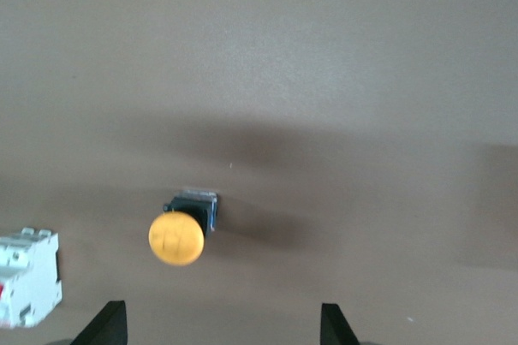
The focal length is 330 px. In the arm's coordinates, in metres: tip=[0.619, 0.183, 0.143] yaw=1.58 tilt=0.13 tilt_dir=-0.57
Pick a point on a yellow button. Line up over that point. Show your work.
Yellow button: pixel (176, 237)
Going straight down, the gripper lands at: (246, 220)
Offset right in the picture ~ -0.044 m
Offset up in the picture ~ 0.012 m, after correcting for the viewing angle (in raw pixels, the point is below the landing spot)
Picture right, in the arm's axes = (cos(yaw), sin(yaw)) = (cos(1.58), sin(1.58)) = (-0.009, 1.000)
Picture up, in the arm's axes = (-sin(yaw), cos(yaw)) = (-1.000, -0.009)
Move = offset right * picture right + offset up * picture up = -0.044 * (-0.009, 1.000) + 0.012 * (-1.000, -0.009) = (-0.012, -0.044) m
Goal = tip + move = (0.619, 0.183) + (-0.012, -0.044) = (0.607, 0.139) m
Length of the move = sqrt((-0.012)**2 + (-0.044)**2) = 0.046 m
Lined up before the move (within 0.02 m)? 0.046 >= 0.02, so no
